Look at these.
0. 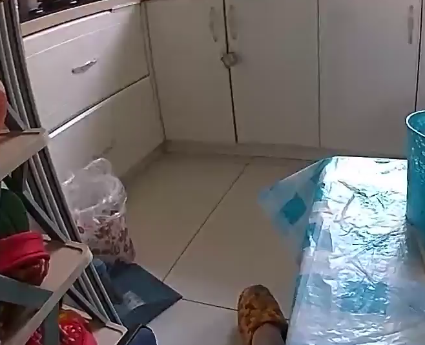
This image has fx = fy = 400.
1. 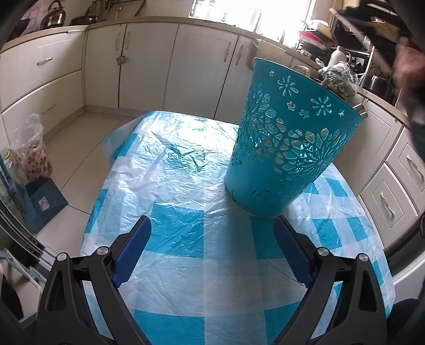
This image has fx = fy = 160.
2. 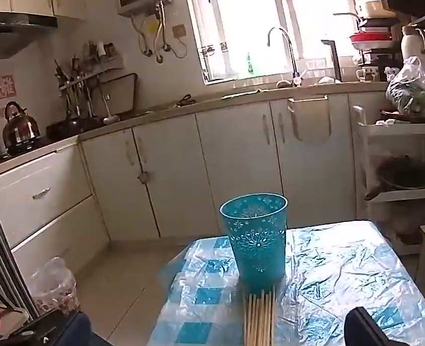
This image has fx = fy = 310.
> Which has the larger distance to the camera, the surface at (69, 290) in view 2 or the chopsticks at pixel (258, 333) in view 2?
The surface at (69, 290) in view 2.
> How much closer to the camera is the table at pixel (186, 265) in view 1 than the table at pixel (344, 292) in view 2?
0.39 m.
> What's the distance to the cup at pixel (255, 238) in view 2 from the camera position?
About 0.57 m.
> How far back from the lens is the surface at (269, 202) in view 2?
About 0.66 m.
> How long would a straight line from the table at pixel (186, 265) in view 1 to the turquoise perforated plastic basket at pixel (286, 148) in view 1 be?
About 0.13 m.
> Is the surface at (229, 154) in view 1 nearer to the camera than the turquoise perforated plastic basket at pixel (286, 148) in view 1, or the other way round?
The turquoise perforated plastic basket at pixel (286, 148) in view 1.
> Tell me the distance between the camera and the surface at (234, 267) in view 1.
About 0.14 m.
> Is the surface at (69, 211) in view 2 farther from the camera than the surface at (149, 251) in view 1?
Yep.
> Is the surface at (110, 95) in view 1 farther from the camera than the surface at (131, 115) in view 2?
Nope.
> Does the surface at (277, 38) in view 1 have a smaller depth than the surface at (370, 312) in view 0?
Nope.
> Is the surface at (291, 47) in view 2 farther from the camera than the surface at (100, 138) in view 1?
Yep.
